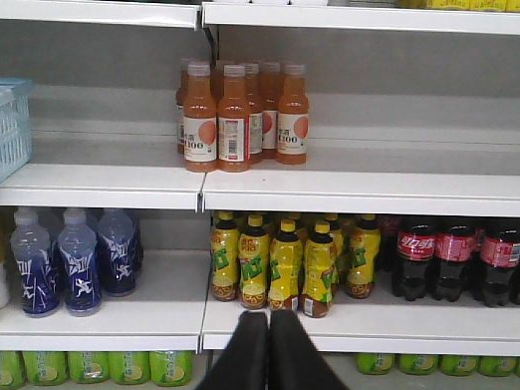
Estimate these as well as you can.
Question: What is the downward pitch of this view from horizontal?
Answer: Approximately 22°

